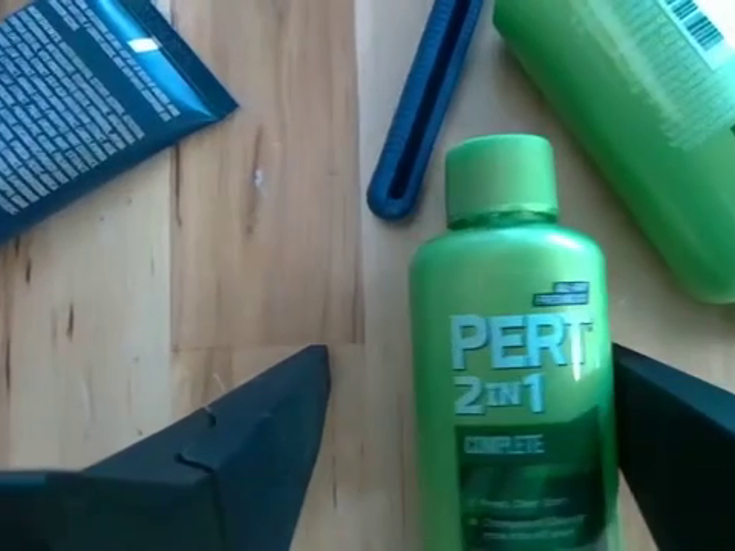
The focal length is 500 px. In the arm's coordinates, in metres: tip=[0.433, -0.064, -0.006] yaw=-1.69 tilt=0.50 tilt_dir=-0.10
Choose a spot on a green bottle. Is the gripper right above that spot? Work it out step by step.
Green bottle: pixel (519, 479)
Going straight down, the gripper lands at: (469, 358)
Error right in the picture: about 0.005 m
Error up in the picture: about -0.020 m
Picture right, in the arm's axes = (cos(yaw), sin(yaw)) = (cos(-1.69), sin(-1.69)) = (-0.119, -0.993)
Picture up, in the arm's axes = (-sin(yaw), cos(yaw)) = (0.993, -0.119)
Move = error right * picture right + error up * picture up = 0.005 * (-0.119, -0.993) + (-0.020) * (0.993, -0.119) = (-0.020, -0.003) m
Goal = tip + move = (0.433, -0.064) + (-0.020, -0.003) = (0.413, -0.067) m
Length of the move = sqrt((-0.020)^2 + (-0.003)^2) = 0.02022 m
Lined up (within 0.02 m)? 0.02022 >= 0.02, so no
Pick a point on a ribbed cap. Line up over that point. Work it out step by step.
Ribbed cap: pixel (501, 166)
Going straight down, the gripper lands at: (469, 358)
Error right in the picture: about 0.003 m
Error up in the picture: about 0.035 m
Picture right, in the arm's axes = (cos(yaw), sin(yaw)) = (cos(-1.69), sin(-1.69)) = (-0.119, -0.993)
Picture up, in the arm's axes = (-sin(yaw), cos(yaw)) = (0.993, -0.119)
Move = error right * picture right + error up * picture up = 0.003 * (-0.119, -0.993) + 0.035 * (0.993, -0.119) = (0.034, -0.007) m
Goal = tip + move = (0.433, -0.064) + (0.034, -0.007) = (0.467, -0.071) m
Length of the move = sqrt(0.034^2 + (-0.007)^2) = 0.035 m
Lined up to begin with (within 0.02 m)? 0.035 >= 0.02, so no
